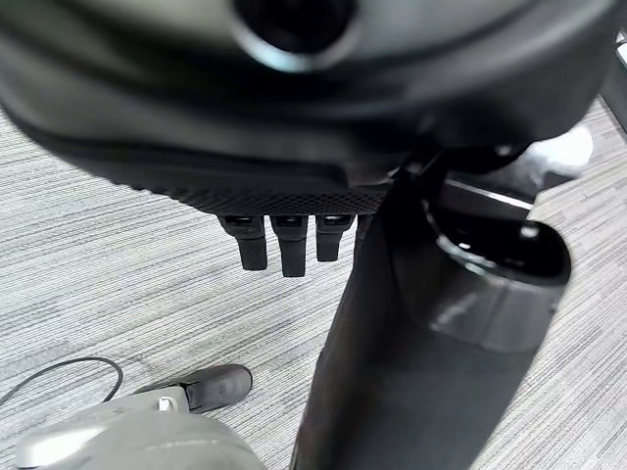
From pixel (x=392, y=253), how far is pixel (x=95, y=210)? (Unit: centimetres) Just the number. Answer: 67.5
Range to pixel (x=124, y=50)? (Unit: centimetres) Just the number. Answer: 4.1
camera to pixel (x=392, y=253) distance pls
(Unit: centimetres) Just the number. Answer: 6.1
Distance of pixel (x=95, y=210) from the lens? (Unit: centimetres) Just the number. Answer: 55.9
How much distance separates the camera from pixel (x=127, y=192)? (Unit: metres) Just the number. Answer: 0.581
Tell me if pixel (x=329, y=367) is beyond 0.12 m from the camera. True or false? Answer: False.
